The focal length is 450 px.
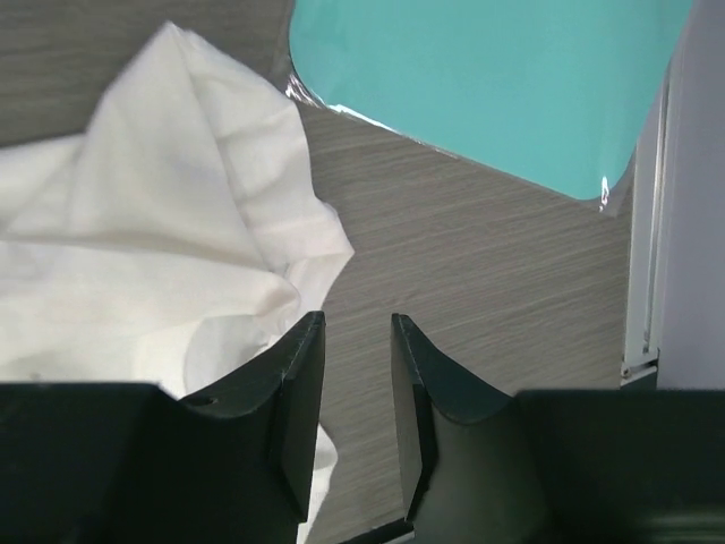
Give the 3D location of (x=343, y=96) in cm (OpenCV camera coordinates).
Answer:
(-1.1, -9.7, 24.6)

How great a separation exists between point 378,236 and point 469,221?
64mm

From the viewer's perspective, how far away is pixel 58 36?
199mm

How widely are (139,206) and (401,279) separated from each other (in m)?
0.157

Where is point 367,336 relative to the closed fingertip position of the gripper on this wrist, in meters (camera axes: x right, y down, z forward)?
(0.005, 0.025, 0.143)

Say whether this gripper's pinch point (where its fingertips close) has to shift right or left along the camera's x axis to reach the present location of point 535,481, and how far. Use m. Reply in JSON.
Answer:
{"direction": "right", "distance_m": 0.016}

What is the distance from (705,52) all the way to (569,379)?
10.49 inches

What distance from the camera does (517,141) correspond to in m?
0.288

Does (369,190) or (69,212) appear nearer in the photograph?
(69,212)

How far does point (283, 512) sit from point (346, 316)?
20.6 cm

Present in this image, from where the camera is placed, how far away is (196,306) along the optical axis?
23.9 centimetres

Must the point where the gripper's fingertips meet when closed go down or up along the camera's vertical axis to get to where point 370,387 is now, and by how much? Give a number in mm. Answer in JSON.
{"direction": "down", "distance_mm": 61}

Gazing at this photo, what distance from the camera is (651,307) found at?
1.261ft

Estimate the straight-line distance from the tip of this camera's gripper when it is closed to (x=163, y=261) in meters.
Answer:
0.122

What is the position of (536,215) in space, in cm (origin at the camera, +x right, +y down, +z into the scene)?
(12.0, -3.9, 31.0)

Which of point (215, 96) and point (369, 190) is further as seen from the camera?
point (369, 190)

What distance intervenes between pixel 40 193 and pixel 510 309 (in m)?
0.295

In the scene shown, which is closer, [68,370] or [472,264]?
[68,370]

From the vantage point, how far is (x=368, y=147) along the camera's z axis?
25.9 cm

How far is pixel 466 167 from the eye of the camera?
28.2 centimetres

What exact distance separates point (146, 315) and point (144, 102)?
0.108 meters

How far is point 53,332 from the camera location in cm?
23.0

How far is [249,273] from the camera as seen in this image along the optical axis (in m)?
0.237

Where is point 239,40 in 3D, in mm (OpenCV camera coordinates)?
(-63, -117, 223)

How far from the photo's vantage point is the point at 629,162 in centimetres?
32.1

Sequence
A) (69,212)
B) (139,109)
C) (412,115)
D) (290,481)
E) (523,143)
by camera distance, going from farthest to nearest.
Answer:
(523,143), (412,115), (69,212), (139,109), (290,481)

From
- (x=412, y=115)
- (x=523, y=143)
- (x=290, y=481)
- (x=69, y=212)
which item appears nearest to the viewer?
(x=290, y=481)
